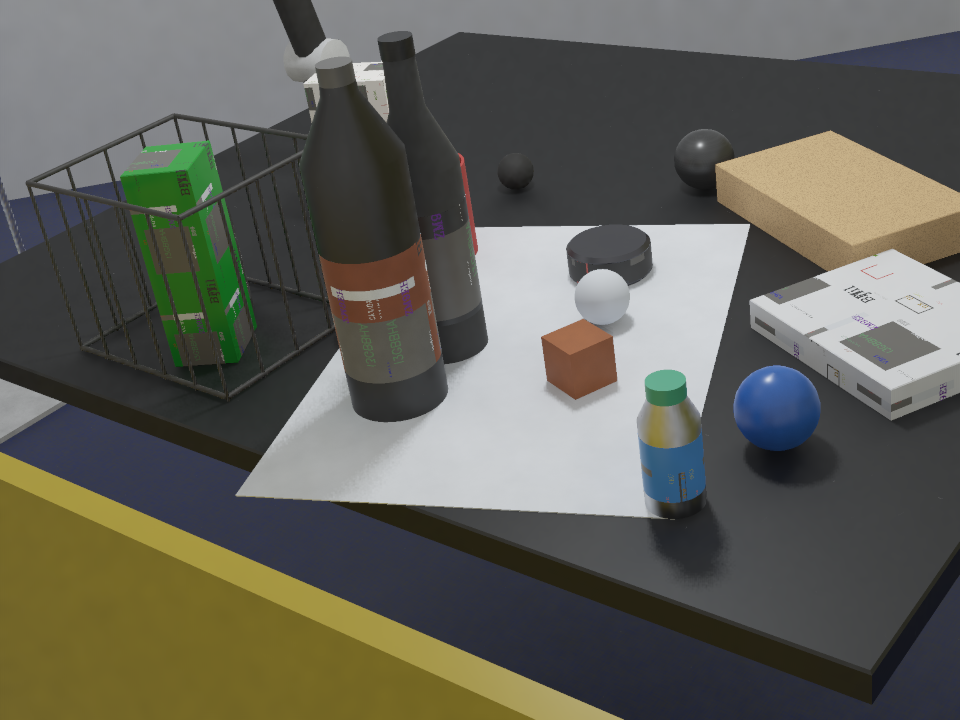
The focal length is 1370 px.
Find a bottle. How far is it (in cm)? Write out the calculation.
Position in the image: (436, 203)
Opposite edges: (396, 31), (474, 355)
Size in pixels = sqrt((474 - 396)**2 + (355 - 31)**2) = 333 px
Actual size ~ 30.6 cm
Distance from the camera = focal length * actual size / size in pixels = 1370 * 30.6 / 333 = 125.9 cm
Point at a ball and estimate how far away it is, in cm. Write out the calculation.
Position in the image: (602, 297)
Opposite edges: (582, 316), (621, 277)
Size in pixels = sqrt((621 - 582)**2 + (316 - 277)**2) = 55 px
Actual size ~ 5.1 cm
Distance from the camera = focal length * actual size / size in pixels = 1370 * 5.1 / 55 = 127.0 cm
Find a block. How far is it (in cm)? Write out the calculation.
Position in the image: (579, 358)
Opposite edges: (546, 373), (613, 344)
Size in pixels = sqrt((613 - 546)**2 + (373 - 344)**2) = 73 px
Actual size ~ 6.6 cm
Distance from the camera = focal length * actual size / size in pixels = 1370 * 6.6 / 73 = 123.9 cm
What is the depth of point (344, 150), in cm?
108.2
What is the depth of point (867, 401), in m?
1.113
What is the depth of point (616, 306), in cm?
126.6
